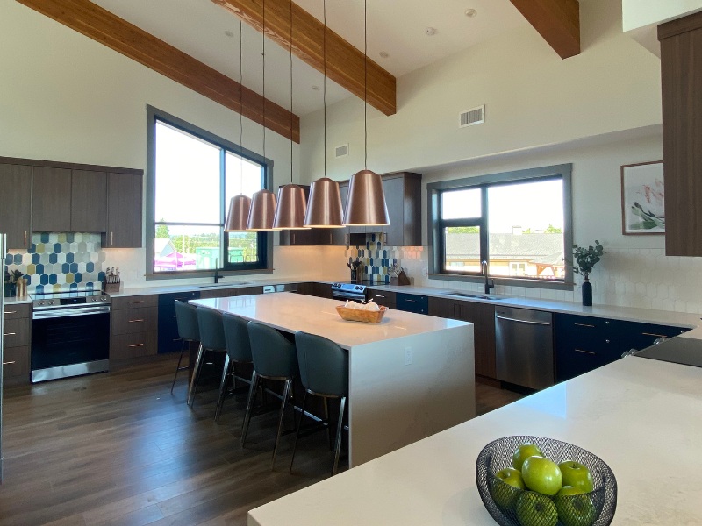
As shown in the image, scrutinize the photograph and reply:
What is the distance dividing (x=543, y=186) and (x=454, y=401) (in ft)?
9.09

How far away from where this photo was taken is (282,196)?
3.59 m

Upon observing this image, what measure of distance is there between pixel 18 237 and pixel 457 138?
4834 mm

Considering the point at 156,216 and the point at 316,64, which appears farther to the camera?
the point at 156,216

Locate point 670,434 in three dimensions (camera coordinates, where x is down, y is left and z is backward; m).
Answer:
(0.51, -0.96, -1.31)

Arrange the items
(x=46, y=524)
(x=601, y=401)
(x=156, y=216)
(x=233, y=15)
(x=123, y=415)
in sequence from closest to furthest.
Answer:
(x=601, y=401) < (x=46, y=524) < (x=123, y=415) < (x=233, y=15) < (x=156, y=216)

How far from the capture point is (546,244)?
4669 mm

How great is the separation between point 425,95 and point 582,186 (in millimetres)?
2118

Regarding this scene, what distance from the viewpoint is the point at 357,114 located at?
635 cm

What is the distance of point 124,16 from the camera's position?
5.38 m

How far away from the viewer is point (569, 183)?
435 cm

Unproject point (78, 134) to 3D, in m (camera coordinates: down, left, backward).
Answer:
(-1.52, 3.22, -5.31)

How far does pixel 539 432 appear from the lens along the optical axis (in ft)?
4.35

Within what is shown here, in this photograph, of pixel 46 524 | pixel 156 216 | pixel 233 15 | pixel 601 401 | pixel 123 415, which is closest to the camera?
pixel 601 401

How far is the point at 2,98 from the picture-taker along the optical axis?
4.85m

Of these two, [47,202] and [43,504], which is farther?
[47,202]

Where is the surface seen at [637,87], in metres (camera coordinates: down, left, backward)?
(-1.39, -2.26, -3.45)

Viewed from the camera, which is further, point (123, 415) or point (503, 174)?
point (503, 174)

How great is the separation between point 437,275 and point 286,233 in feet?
8.35

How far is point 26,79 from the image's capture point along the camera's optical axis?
5.00 metres

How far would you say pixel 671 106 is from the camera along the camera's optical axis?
1.65m

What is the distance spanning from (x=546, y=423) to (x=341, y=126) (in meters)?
5.87

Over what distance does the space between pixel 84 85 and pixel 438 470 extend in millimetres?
6047
